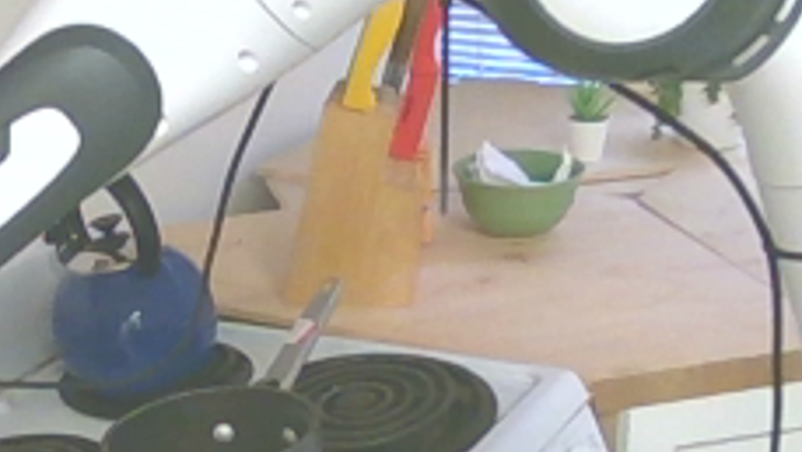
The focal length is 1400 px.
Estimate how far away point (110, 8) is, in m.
0.559
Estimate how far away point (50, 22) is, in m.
0.560
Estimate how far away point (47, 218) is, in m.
0.573
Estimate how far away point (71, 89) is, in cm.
55.1
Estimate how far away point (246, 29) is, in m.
0.572
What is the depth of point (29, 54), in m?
0.555
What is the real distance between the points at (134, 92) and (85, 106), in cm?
2.0
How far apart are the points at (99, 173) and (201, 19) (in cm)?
7.4
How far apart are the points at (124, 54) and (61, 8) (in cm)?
3.3
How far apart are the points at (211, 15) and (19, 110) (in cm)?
8.7
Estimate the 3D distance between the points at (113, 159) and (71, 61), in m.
0.042
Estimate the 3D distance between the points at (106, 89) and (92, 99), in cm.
0.7
